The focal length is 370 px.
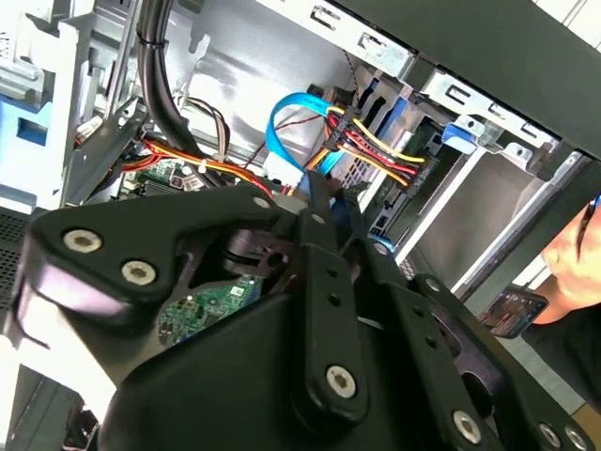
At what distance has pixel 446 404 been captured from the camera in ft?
0.222

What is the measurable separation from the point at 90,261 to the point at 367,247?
8.3 cm

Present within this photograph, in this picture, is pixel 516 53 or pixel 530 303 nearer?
pixel 516 53

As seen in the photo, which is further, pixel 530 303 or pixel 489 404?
pixel 530 303

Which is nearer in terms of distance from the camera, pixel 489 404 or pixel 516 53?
pixel 489 404

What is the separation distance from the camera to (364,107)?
26.6cm

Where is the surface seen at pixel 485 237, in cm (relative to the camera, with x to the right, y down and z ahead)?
(12.6, 1.0, 25.0)

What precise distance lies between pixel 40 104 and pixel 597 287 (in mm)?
545

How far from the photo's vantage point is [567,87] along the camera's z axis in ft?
0.545

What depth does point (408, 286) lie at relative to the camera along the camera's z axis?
0.384 ft

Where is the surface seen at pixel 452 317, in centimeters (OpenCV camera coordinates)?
(4.4, 2.7, 10.7)

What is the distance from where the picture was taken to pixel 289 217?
0.122 meters

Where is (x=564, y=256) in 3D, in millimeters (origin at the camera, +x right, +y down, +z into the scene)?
(299, 38, 414)

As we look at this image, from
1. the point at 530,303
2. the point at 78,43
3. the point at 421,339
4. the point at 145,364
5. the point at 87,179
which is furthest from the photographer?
the point at 530,303

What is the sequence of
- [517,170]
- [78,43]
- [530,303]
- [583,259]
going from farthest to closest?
[530,303], [583,259], [517,170], [78,43]

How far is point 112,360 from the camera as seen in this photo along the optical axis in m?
0.064

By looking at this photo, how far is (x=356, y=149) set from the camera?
0.633 ft

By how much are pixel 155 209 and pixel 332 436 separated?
0.061 m

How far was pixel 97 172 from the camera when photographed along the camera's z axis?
0.725 feet

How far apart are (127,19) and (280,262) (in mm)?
150

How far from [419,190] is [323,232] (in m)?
0.109

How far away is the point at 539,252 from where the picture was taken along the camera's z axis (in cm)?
21.6

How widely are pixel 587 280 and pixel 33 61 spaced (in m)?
0.528
